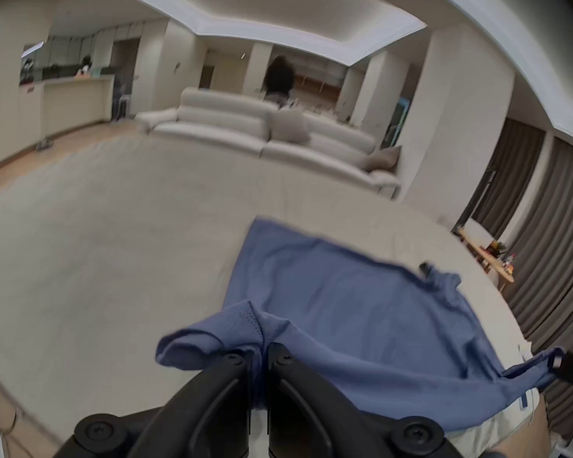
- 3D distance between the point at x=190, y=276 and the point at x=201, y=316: 2.8 inches
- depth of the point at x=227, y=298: 11.2 inches
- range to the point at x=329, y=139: 92.4 inches
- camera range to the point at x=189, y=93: 82.9 inches
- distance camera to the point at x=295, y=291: 13.5 inches
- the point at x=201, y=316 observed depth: 9.8 inches
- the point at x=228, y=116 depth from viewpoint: 86.5 inches
